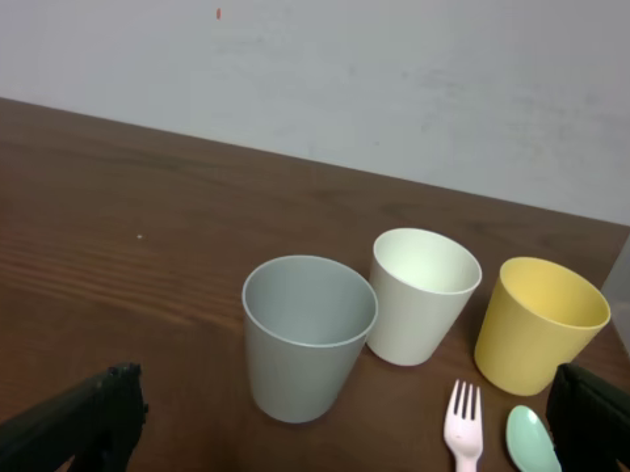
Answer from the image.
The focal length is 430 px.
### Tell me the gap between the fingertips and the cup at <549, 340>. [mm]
231 millimeters

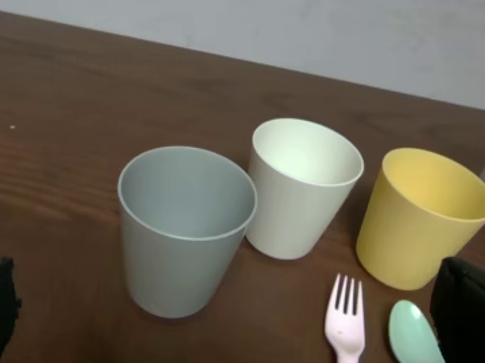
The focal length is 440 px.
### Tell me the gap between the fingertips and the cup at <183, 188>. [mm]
192 millimeters

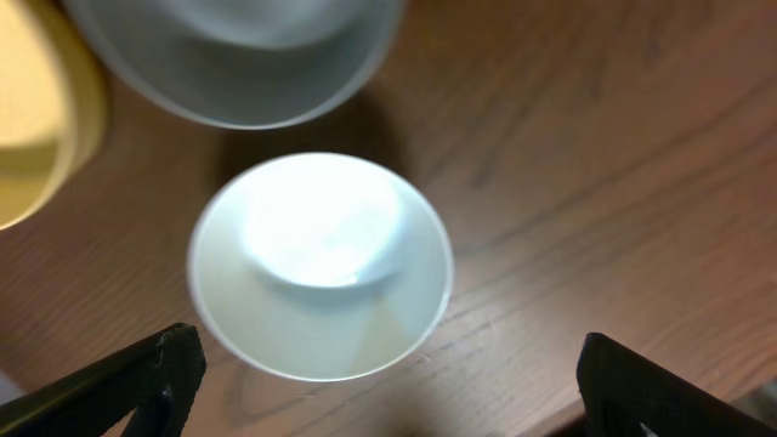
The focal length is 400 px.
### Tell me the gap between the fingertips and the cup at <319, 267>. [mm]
140 millimeters

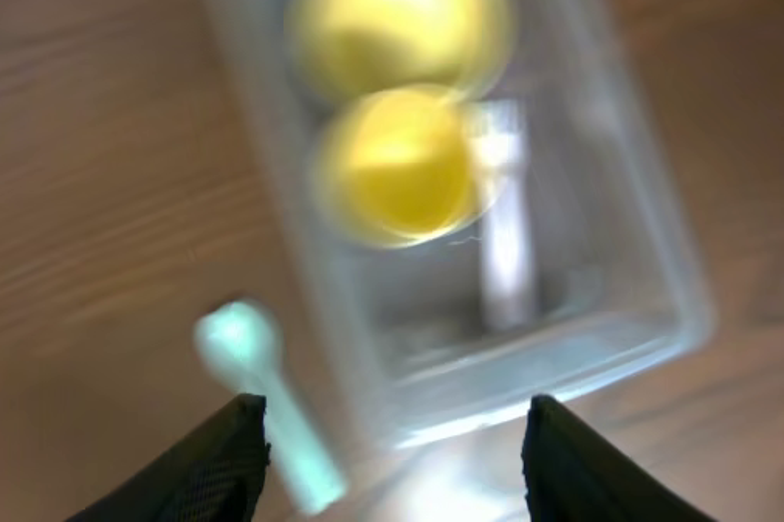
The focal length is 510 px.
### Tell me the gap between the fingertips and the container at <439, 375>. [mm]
276 millimeters

